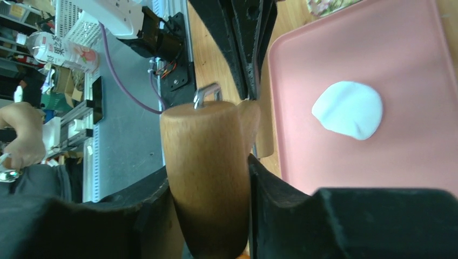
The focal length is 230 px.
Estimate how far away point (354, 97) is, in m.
0.320
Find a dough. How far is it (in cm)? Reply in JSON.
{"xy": [347, 109], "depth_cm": 32.3}
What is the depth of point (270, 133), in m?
0.399
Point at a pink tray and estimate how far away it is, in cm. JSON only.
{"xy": [376, 45], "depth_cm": 31.5}
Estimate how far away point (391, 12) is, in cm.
30.9
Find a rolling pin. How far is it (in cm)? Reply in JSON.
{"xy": [209, 129], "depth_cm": 7.8}
